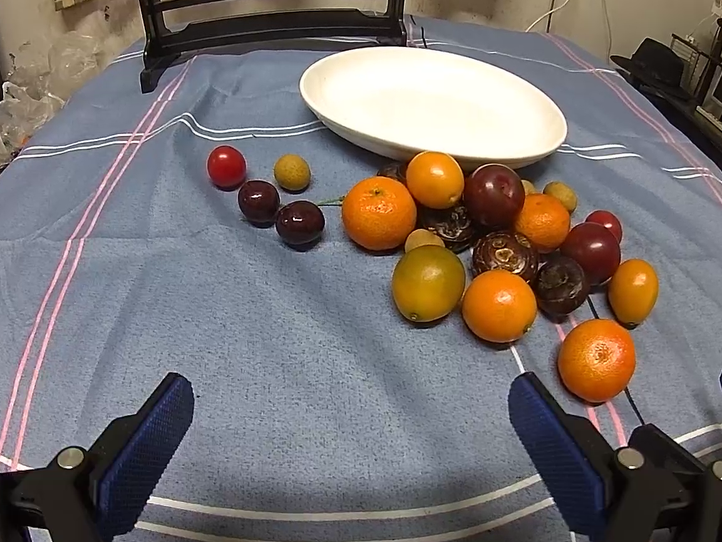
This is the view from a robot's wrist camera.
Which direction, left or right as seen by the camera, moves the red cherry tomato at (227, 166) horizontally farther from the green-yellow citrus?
left
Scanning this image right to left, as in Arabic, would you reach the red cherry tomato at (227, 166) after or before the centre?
after
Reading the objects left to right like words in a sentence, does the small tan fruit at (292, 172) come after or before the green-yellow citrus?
before
